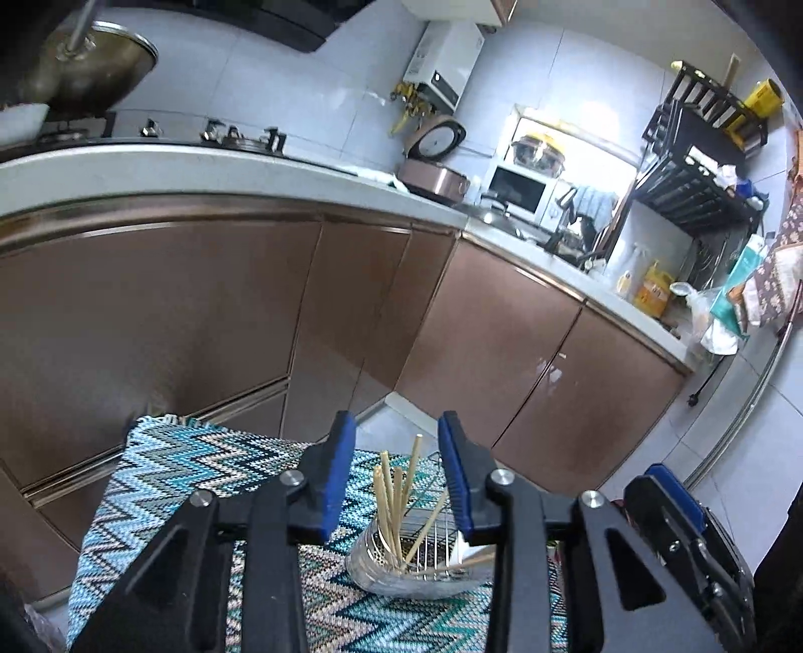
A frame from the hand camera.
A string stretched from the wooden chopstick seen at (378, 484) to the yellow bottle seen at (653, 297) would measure 1396 mm.
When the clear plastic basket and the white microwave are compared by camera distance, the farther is the white microwave.
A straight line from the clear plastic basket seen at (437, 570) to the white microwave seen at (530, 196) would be 1438 mm long.
